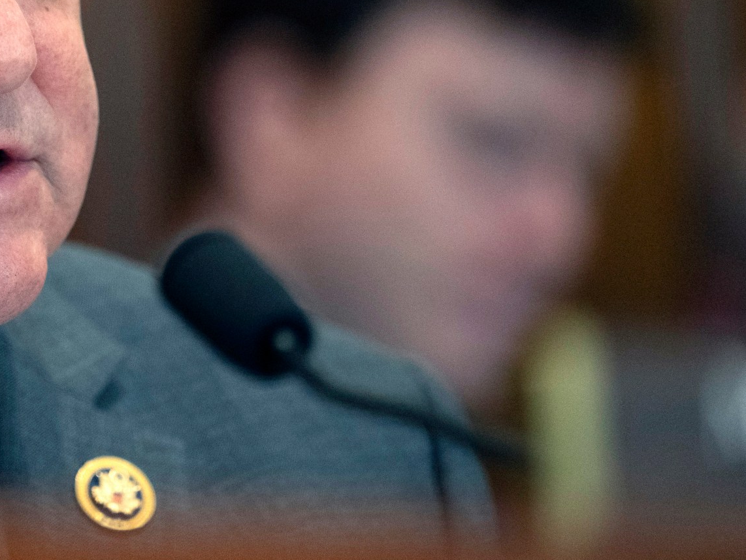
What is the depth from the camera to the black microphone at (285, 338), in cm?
276.9
